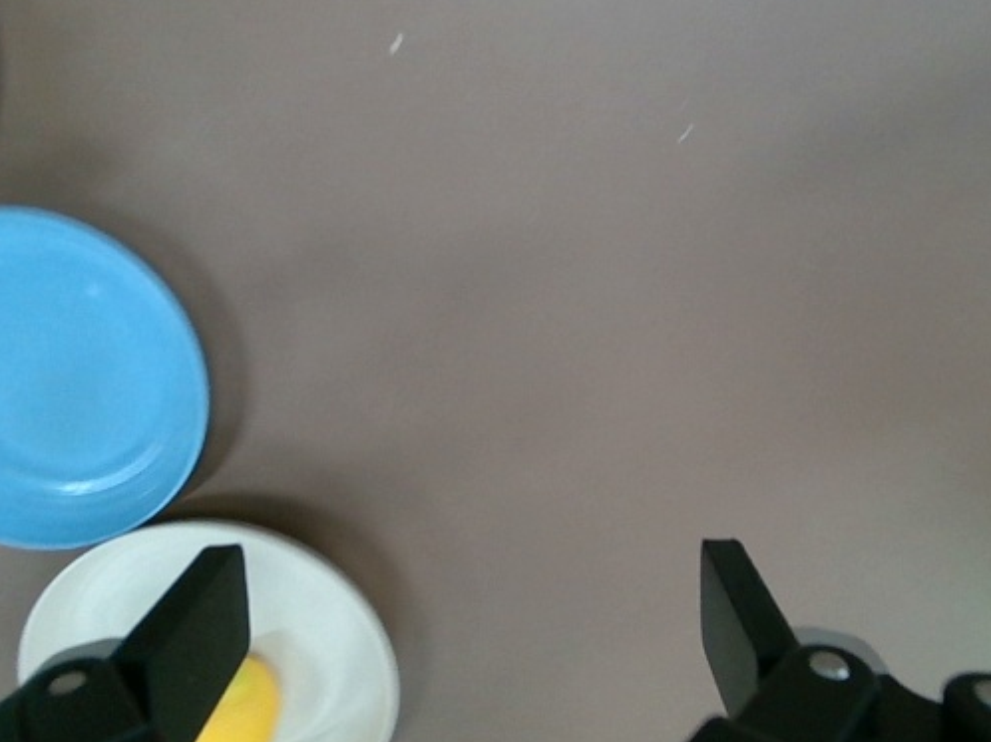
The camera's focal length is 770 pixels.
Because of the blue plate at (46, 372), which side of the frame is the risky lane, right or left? Left
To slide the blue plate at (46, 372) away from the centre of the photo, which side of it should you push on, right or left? Right
